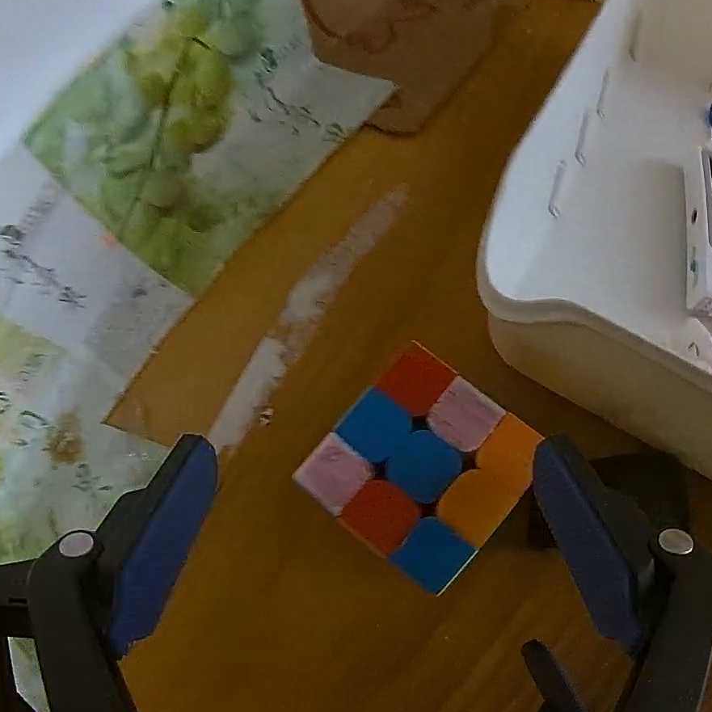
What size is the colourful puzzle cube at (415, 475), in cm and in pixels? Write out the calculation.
True size ~ 5.4 cm
Edge pixels: (362, 541), (483, 394)
Size in pixels = sqrt((483 - 362)**2 + (541 - 394)**2) = 190 px
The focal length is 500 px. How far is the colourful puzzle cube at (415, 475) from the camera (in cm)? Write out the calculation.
Distance = focal length * true size / size in pixels = 500 * 5.4 / 190 = 14.2 cm
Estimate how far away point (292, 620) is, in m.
0.167
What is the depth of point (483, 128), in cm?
24.4
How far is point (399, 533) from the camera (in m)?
0.127
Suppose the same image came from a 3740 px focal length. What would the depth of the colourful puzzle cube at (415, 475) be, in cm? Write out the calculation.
Distance = focal length * true size / size in pixels = 3740 * 5.4 / 190 = 106.3 cm
